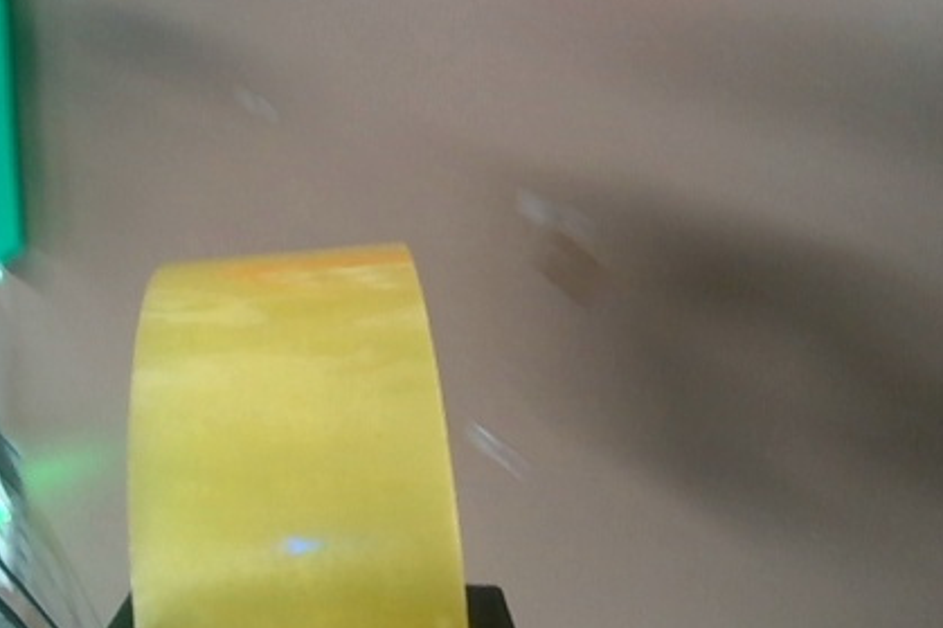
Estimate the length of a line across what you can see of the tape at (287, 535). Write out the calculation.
True size: about 4.7 cm
Edges: (134, 554), (456, 516)
Size in pixels = sqrt((456 - 134)^2 + (554 - 516)^2) = 324 px
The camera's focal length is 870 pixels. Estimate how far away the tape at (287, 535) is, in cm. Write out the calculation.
Distance from the camera = focal length * true size / size in pixels = 870 * 4.7 / 324 = 12.6 cm
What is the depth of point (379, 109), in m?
0.446
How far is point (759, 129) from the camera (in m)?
0.317
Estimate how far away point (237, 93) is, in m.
0.524
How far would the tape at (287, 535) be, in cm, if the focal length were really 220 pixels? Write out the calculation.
Distance from the camera = focal length * true size / size in pixels = 220 * 4.7 / 324 = 3.2 cm
